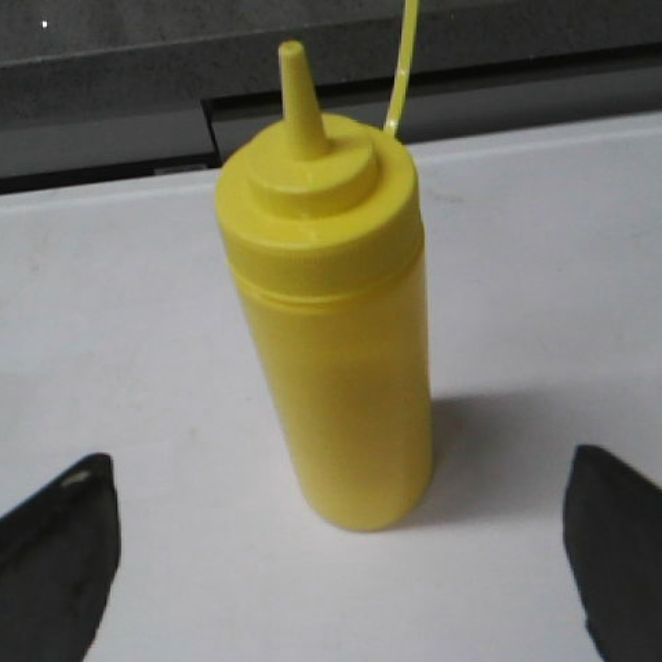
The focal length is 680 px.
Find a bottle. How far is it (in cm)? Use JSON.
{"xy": [316, 199], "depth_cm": 18.1}
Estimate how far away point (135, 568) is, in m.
0.296
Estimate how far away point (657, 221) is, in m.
0.404
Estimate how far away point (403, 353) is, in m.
0.218
